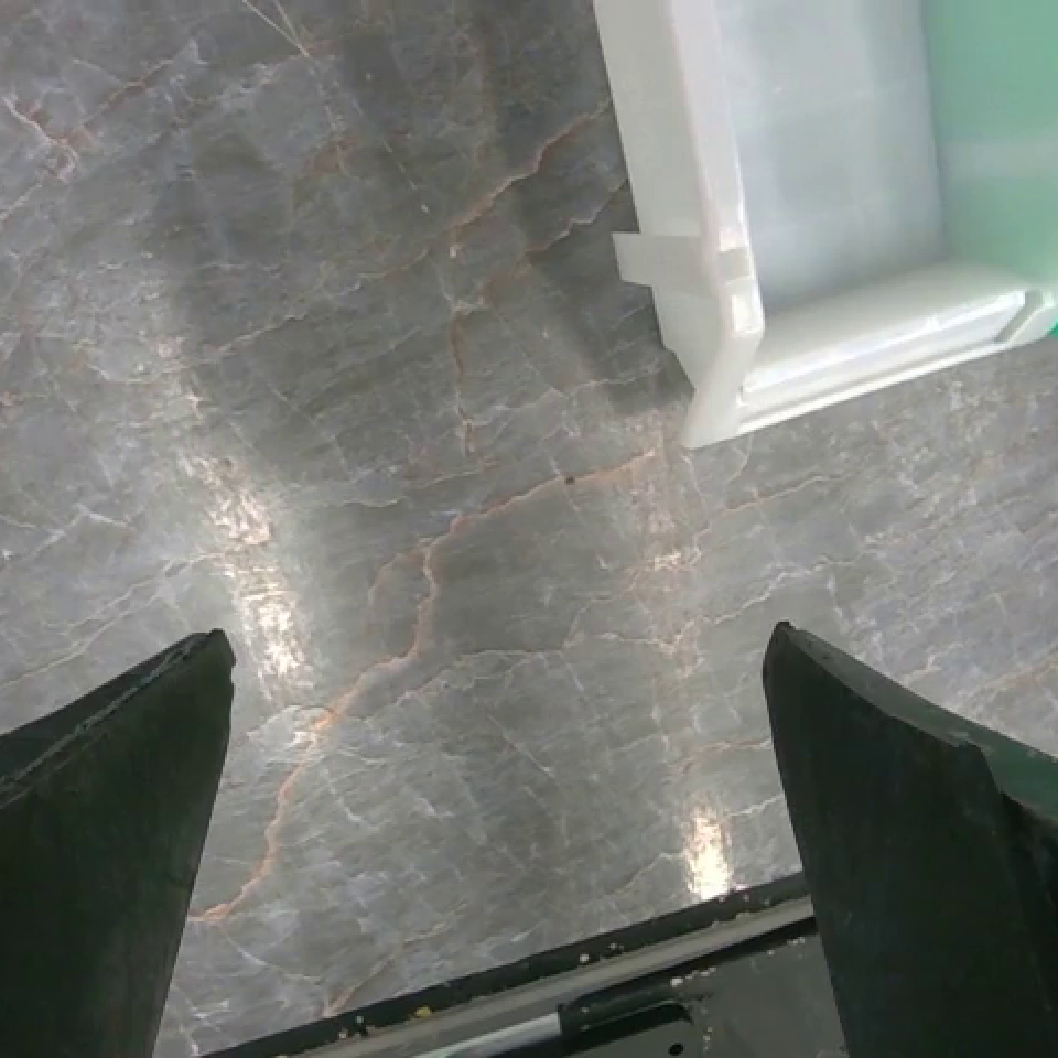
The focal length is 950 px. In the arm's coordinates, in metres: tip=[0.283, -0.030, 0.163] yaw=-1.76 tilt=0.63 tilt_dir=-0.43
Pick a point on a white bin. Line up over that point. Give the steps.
White bin: at (902, 159)
Spot straight below the gripper: (415, 463)
Error right in the picture ≈ 0.152 m
Error up in the picture ≈ 0.092 m
Picture right, in the arm's axes = (cos(yaw), sin(yaw)) = (cos(-1.76), sin(-1.76)) = (-0.188, -0.982)
Picture up, in the arm's axes = (-sin(yaw), cos(yaw)) = (0.982, -0.188)
Move = error right · picture right + error up · picture up = 0.152 · (-0.188, -0.982) + 0.092 · (0.982, -0.188) = (0.062, -0.167) m
Target = tip + move = (0.283, -0.030) + (0.062, -0.167) = (0.345, -0.197) m
Length of the move = √(0.062² + (-0.167)²) = 0.178 m
Lined up before the move (within 0.02 m)? 0.178 ≥ 0.02, so no
